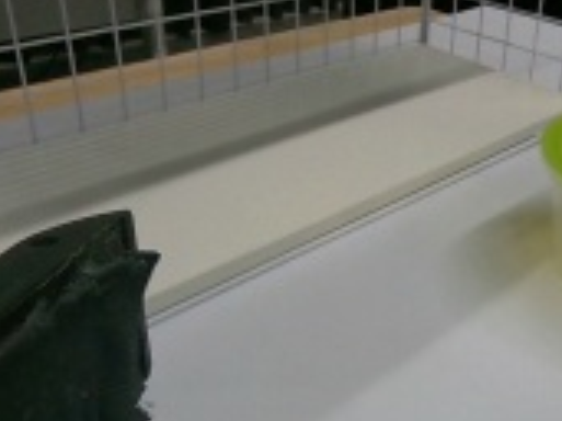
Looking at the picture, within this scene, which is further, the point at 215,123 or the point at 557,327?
the point at 215,123

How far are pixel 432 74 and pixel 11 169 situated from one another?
0.929 feet

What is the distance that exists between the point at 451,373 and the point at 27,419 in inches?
8.61

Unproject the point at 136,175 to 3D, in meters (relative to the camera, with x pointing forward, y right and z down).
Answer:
(0.381, -0.070, -0.017)

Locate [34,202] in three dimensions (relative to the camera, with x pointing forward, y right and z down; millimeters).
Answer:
(360, -111, -4)

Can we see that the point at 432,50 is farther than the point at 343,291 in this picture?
Yes

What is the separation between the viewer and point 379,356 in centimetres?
27.8

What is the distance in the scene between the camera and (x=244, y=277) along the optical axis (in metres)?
0.323

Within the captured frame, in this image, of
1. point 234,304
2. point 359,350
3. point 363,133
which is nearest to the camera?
point 359,350

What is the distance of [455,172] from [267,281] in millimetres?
140

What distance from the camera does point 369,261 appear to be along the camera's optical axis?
1.099 feet

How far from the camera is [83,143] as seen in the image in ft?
1.362

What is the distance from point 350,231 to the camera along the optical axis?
357 mm

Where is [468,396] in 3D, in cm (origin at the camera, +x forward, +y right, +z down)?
(25.7, 7.0, 6.9)

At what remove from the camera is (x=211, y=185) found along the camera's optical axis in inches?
14.63

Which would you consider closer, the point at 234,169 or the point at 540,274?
the point at 540,274

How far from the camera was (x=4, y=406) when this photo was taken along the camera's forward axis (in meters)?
0.069

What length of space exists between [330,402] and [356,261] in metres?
0.090

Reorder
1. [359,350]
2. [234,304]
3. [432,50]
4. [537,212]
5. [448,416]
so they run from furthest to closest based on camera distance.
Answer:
[432,50]
[537,212]
[234,304]
[359,350]
[448,416]

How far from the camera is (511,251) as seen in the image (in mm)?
338

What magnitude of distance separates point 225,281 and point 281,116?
0.157 metres

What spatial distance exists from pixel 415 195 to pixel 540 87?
0.181 meters

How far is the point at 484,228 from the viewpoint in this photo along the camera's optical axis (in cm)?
35.6
